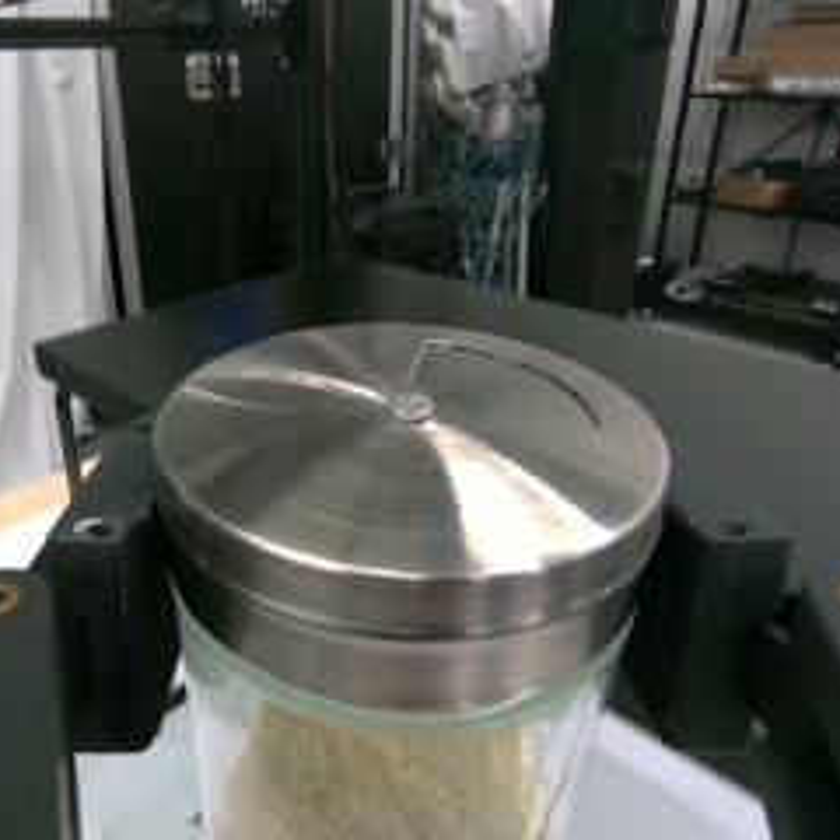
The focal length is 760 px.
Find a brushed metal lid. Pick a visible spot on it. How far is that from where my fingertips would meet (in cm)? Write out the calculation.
Where the fingertips would meet: at (370, 462), depth: about 11.2 cm
Brushed metal lid: at (411, 474), depth: about 7.4 cm
Ahead = object depth - fingertip depth = 7.4 - 11.2 = -3.8 cm
Right of the fingertips: about 0.1 cm
Down from the fingertips: about -0.1 cm
Total distance = sqrt(ahead^2 + right^2 + down^2) = sqrt((-3.8)^2 + 0.1^2 + (-0.1)^2) = 3.8 cm
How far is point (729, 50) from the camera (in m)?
2.790
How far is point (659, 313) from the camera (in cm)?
299.7
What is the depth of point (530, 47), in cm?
221.7
